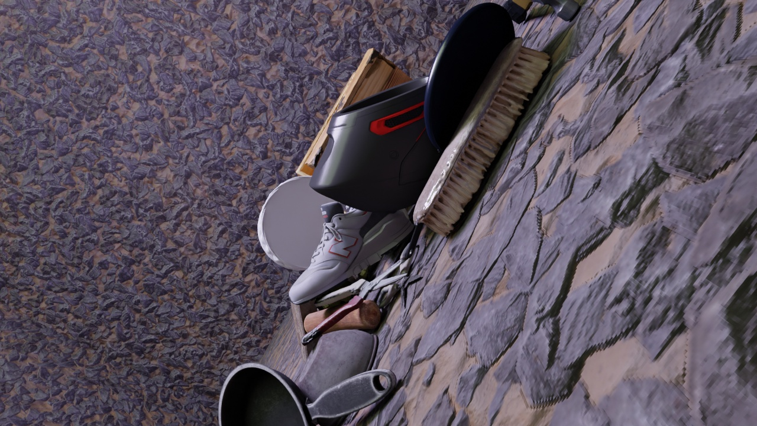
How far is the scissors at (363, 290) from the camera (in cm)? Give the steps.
Edges: (302, 344), (409, 258)
Physical size across the line of sight ≈ 20.3 cm
Size in the image = √((409 − 302)² + (344 − 258)²) = 137 px
Focal length ≈ 540 px
Depth = focal length × physical size / size in the image = 540 × 20.3 / 137 = 80.0 cm
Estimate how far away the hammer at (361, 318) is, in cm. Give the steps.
Edges: (294, 333), (377, 305)
Physical size across the line of sight ≈ 14.6 cm
Size in the image = √((377 − 294)² + (333 − 305)²) = 88 px
Depth = focal length × physical size / size in the image = 540 × 14.6 / 88 = 89.6 cm
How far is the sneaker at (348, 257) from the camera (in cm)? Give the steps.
Edges: (288, 293), (413, 225)
Physical size across the line of sight ≈ 23.5 cm
Size in the image = √((413 − 288)² + (293 − 225)²) = 142 px
Depth = focal length × physical size / size in the image = 540 × 23.5 / 142 = 89.4 cm
